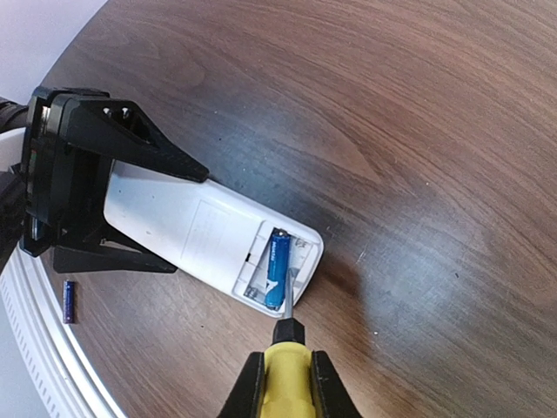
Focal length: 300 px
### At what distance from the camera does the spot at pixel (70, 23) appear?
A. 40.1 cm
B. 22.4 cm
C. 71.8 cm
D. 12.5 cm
A

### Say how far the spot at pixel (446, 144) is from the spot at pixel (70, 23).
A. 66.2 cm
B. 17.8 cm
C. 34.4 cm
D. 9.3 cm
A

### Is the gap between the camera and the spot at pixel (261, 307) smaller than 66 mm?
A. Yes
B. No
B

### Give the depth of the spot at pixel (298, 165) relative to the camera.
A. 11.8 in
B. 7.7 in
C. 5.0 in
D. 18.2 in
B

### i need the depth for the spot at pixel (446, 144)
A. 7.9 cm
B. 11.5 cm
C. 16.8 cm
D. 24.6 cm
C

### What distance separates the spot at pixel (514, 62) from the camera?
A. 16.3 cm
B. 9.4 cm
A

